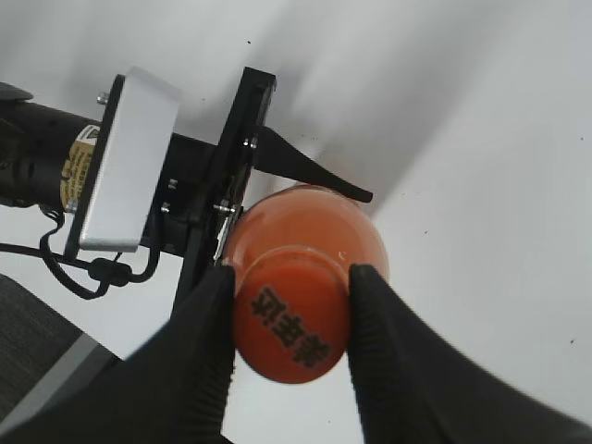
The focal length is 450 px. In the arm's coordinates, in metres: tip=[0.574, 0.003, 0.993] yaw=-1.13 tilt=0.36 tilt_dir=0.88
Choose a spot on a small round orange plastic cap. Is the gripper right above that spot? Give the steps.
Small round orange plastic cap: at (292, 300)
Where the gripper would land: (293, 300)
Gap right in the picture ≈ 0.002 m
Gap up in the picture ≈ 0.006 m
Picture right, in the arm's axes = (cos(yaw), sin(yaw)) = (cos(-1.13), sin(-1.13)) = (0.427, -0.904)
Picture up, in the arm's axes = (-sin(yaw), cos(yaw)) = (0.904, 0.427)
Move = gap right × picture right + gap up × picture up = 0.002 × (0.427, -0.904) + 0.006 × (0.904, 0.427) = (0.006, 0.001) m
New position = tip + move = (0.574, 0.003) + (0.006, 0.001) = (0.580, 0.004) m
Length of the move = √(0.006² + 0.001²) = 0.006 m
Lined up (within 0.02 m)? 0.006 < 0.02, so yes
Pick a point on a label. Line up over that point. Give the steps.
Label: at (75, 170)
Where the gripper would land: (293, 300)
Gap right in the picture ≈ -0.129 m
Gap up in the picture ≈ 0.032 m
Picture right, in the arm's axes = (cos(yaw), sin(yaw)) = (cos(-1.13), sin(-1.13)) = (0.427, -0.904)
Picture up, in the arm's axes = (-sin(yaw), cos(yaw)) = (0.904, 0.427)
Move = gap right × picture right + gap up × picture up = -0.129 × (0.427, -0.904) + 0.032 × (0.904, 0.427) = (-0.026, 0.130) m
New position = tip + move = (0.574, 0.003) + (-0.026, 0.130) = (0.548, 0.133) m
Length of the move = √((-0.026)² + 0.130²) = 0.133 m
Lined up before moving (within 0.02 m)? 0.133 ≥ 0.02, so no
